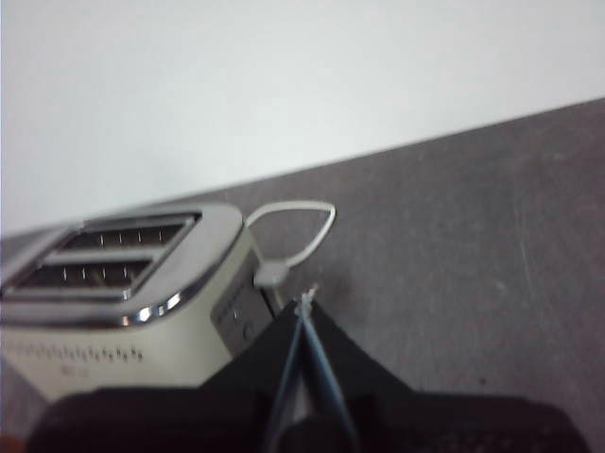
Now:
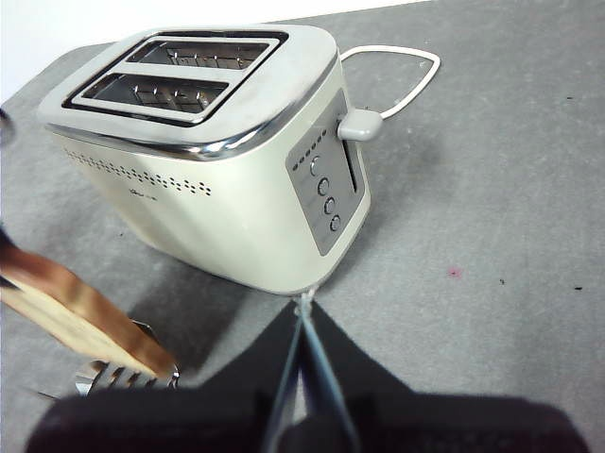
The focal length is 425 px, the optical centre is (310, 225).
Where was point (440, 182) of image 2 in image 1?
[354, 310]
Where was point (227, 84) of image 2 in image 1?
[150, 261]
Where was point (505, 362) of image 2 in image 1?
out of view
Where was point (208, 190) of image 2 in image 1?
[140, 355]
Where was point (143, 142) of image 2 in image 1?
[75, 322]
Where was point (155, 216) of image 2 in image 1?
hidden
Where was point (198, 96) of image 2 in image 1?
[125, 274]
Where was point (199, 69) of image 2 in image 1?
[124, 252]
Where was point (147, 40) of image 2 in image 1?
[74, 233]
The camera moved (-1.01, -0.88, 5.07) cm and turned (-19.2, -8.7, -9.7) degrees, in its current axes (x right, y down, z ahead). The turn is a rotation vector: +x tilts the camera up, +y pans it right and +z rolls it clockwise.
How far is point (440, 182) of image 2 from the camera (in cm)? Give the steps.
Same point in image 1: (354, 310)
Lens distortion: small
Without the rotation = (354, 310) rotated by (19.2, 8.7, 9.7) degrees = (417, 179)
Parallax in x = 417 − 440 = -23 px
Pixels from centre = 417 − 310 = 107 px
Depth = (focal length × move right − pixels from centre × move ahead) / parallax = (425 × (-1.01) − 107 × 5.07) / (-23) = (-429.25 − 542.49) / (-23) = -971.74 / (-23) = 42.2 cm
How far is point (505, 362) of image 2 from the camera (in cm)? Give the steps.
Same point in image 1: out of view, so can't triangulate
Depth by eye ≈ 30.1 cm
